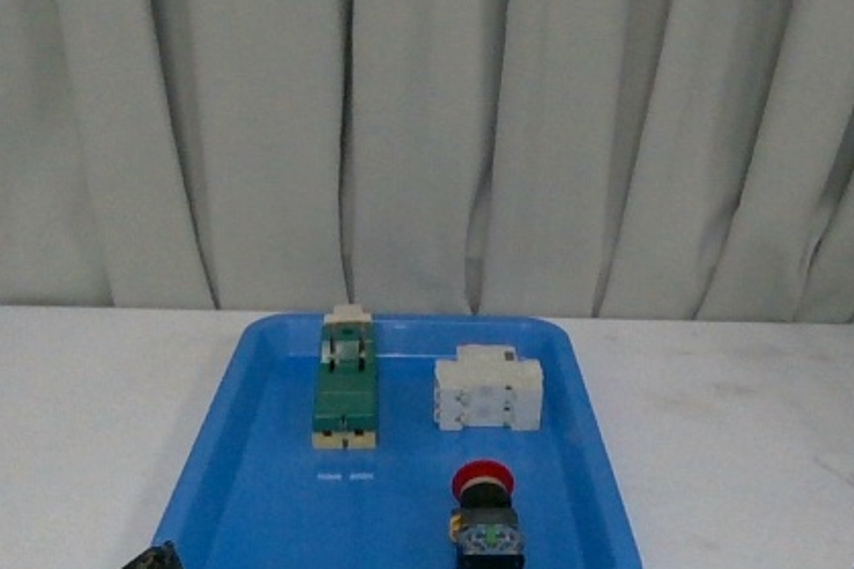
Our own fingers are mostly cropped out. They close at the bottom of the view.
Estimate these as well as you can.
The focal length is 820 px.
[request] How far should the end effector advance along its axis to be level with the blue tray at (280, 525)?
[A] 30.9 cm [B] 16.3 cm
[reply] [A] 30.9 cm
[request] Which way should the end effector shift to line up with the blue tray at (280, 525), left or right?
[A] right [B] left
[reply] [B] left
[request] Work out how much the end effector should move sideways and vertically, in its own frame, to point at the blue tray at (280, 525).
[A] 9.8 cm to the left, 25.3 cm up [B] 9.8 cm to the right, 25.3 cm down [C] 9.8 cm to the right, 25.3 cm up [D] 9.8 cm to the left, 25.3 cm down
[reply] [D] 9.8 cm to the left, 25.3 cm down
